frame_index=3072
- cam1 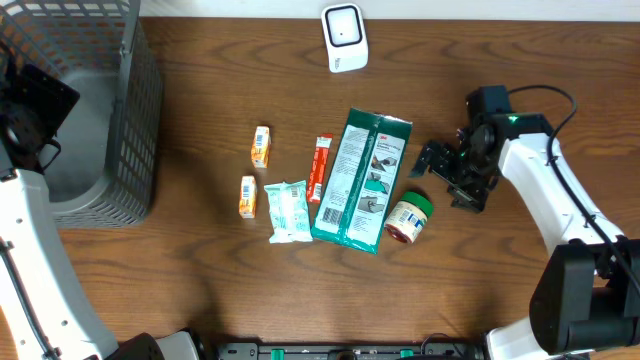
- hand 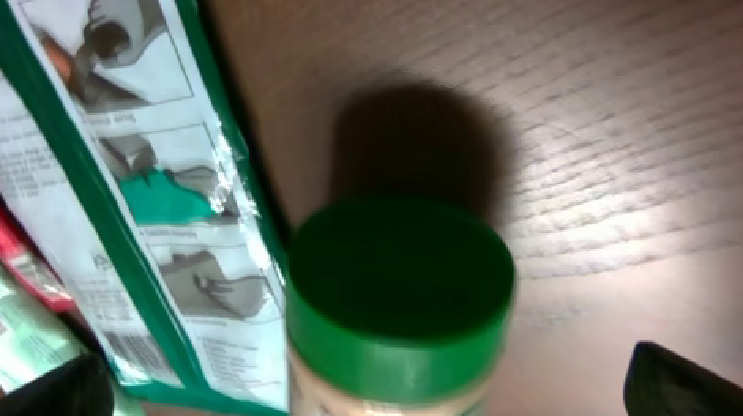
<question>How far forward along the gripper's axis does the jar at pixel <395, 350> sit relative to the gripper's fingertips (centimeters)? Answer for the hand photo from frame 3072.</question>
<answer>2.3 cm</answer>
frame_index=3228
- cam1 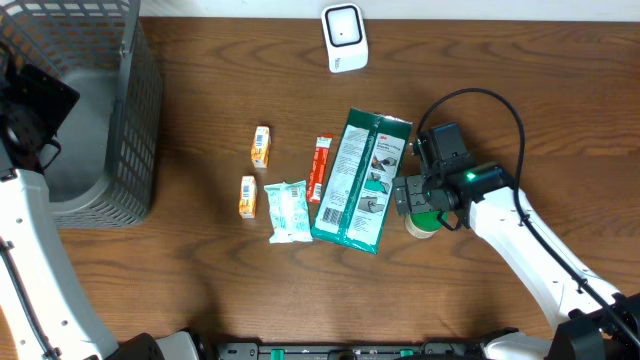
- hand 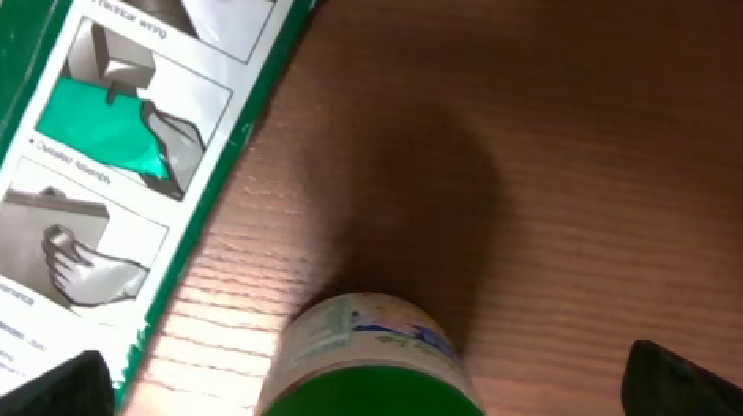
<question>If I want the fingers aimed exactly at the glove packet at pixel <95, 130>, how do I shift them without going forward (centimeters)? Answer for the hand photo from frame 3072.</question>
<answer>left: 9.4 cm; up: 2.1 cm</answer>
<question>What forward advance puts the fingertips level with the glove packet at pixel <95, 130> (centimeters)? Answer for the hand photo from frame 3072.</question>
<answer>10.2 cm</answer>
